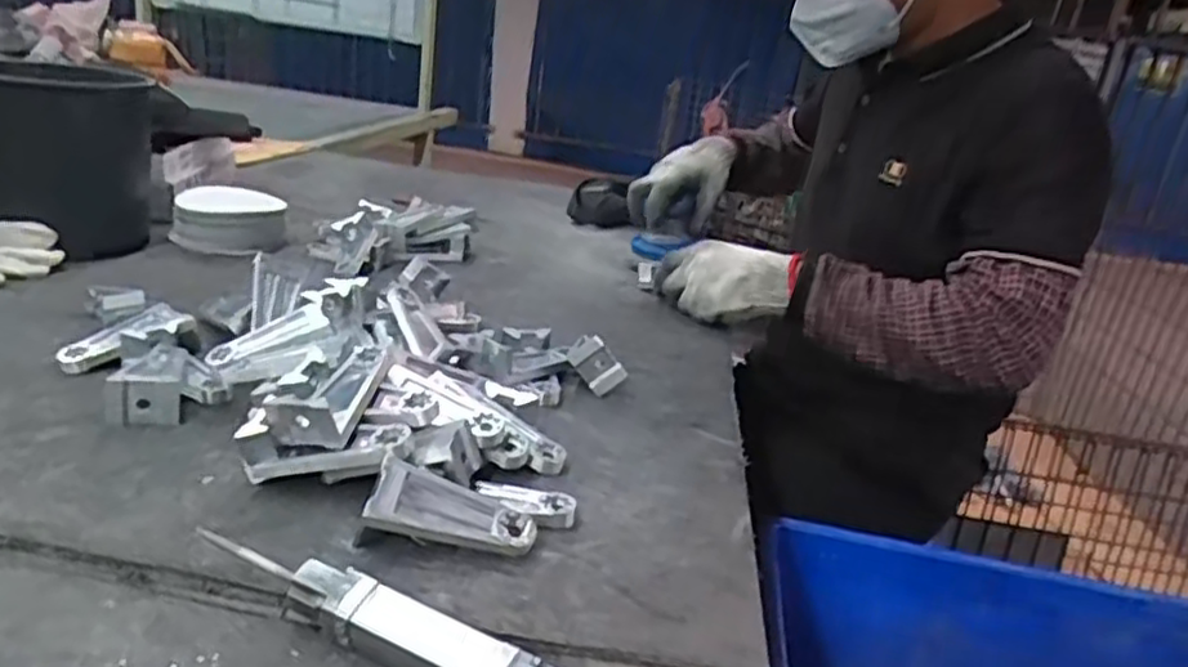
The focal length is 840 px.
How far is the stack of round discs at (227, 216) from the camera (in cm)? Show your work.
Edge pixels: (172, 215), (286, 223)
True size ≈ 13.1 cm
Size in the image = √((286 − 172)² + (223 − 215)²) = 114 px
Distance from the camera = focal length × true size ÷ size in the image = 840 × 13.1 ÷ 114 = 96.5 cm
